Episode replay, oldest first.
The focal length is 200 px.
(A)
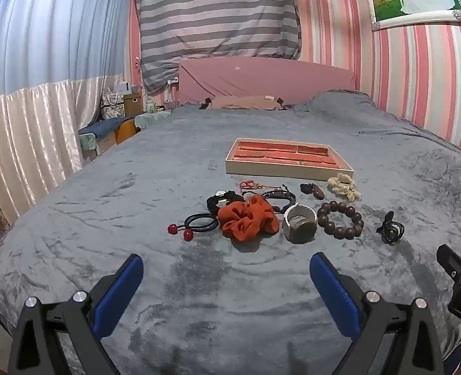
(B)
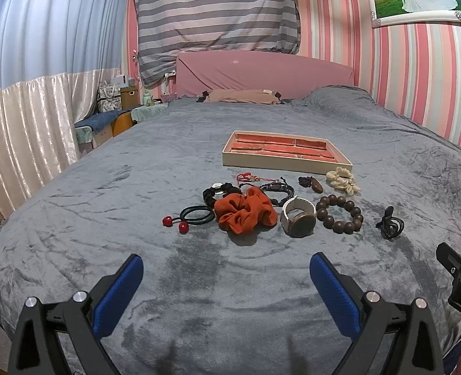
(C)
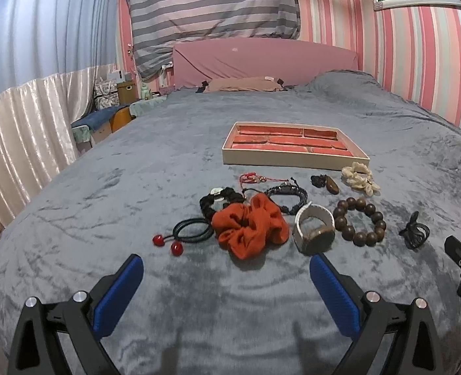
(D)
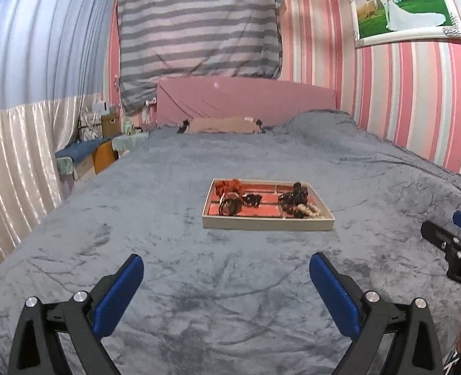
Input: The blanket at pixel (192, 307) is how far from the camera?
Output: 27.3 centimetres.
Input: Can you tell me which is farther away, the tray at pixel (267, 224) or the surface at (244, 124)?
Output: The surface at (244, 124).
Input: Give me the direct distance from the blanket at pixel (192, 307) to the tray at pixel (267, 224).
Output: 26.1 centimetres.
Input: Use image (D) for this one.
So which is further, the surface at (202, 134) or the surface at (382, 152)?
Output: The surface at (202, 134).
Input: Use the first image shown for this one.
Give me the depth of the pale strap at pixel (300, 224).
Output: 27.7 centimetres.
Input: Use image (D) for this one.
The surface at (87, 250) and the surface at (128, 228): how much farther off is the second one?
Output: 9.5 centimetres.
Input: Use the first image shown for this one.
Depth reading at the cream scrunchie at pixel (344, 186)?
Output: 39.0 centimetres.
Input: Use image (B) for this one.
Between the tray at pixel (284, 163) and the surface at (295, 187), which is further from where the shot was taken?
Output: The tray at pixel (284, 163).
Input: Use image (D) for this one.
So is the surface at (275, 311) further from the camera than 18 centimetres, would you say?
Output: Yep.
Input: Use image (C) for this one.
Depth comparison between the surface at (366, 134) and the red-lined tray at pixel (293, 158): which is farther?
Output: The surface at (366, 134).
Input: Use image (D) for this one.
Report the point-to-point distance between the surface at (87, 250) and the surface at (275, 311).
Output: 40.8 centimetres.
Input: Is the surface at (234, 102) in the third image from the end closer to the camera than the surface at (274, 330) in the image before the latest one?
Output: Nope.
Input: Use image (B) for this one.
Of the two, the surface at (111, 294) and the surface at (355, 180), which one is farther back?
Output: The surface at (355, 180).
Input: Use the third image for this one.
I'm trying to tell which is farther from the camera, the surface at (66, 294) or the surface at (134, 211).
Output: The surface at (134, 211).
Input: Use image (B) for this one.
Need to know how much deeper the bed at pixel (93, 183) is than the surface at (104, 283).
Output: 34.3 centimetres.
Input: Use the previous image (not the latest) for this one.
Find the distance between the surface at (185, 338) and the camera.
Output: 14.5 centimetres.
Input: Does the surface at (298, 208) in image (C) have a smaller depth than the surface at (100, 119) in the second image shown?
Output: Yep.
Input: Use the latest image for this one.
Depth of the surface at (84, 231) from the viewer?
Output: 41.6 centimetres.
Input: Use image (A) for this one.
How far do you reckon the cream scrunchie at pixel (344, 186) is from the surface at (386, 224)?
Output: 13.5 centimetres.
